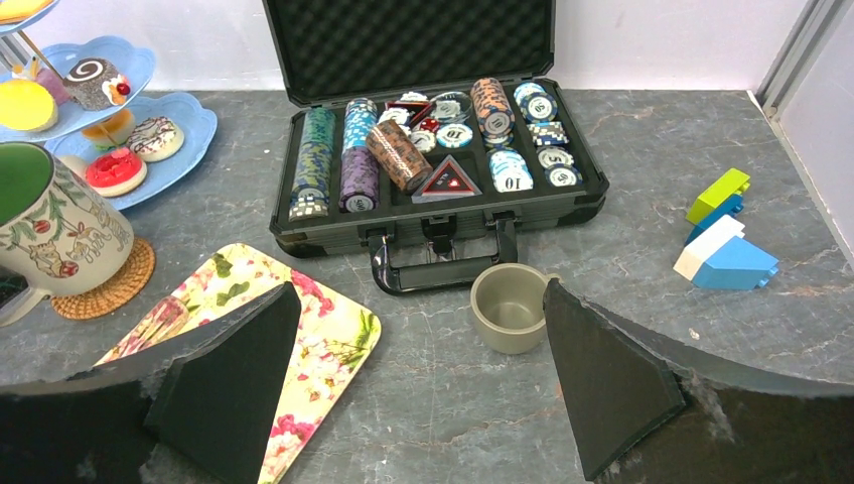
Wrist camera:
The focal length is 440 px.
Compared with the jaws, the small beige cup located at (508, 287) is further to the right in the image.
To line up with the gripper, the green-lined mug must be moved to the right in this image.
